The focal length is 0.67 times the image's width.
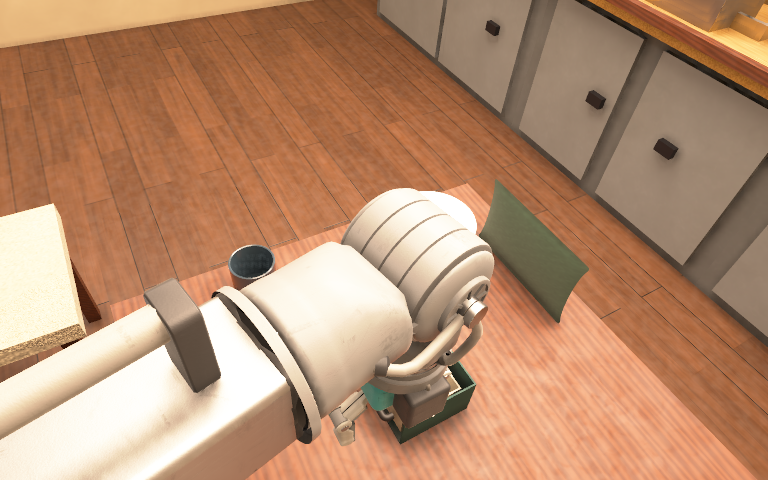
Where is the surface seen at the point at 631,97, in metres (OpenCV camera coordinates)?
(1.074, -0.618, 2.259)

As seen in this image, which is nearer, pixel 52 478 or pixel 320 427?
pixel 52 478

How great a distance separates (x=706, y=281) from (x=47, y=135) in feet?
10.558

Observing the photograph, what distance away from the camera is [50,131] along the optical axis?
2.696 metres

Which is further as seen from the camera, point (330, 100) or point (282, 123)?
point (330, 100)

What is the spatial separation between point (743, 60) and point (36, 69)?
3545 mm

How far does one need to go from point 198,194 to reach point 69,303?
1138 mm

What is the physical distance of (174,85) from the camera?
3.072 meters

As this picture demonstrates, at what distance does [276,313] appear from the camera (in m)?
0.225

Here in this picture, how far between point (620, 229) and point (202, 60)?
2.647 metres

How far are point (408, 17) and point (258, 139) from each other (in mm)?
1480

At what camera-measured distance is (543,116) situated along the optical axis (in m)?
2.719

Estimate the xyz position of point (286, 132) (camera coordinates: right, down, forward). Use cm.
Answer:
(-53.1, -58.5, 283.4)

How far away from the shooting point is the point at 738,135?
189.7 cm

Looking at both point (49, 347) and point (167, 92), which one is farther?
point (167, 92)

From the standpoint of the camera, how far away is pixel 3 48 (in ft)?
10.561

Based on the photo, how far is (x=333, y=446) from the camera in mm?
875

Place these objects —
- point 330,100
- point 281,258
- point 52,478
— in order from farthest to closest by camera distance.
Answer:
point 330,100
point 281,258
point 52,478

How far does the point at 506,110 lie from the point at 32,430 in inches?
119.51

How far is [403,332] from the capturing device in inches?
9.91

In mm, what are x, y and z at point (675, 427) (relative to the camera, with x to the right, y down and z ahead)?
(527, 339, 942)

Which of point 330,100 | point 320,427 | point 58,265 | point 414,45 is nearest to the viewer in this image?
point 320,427

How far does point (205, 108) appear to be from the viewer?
2.934 m
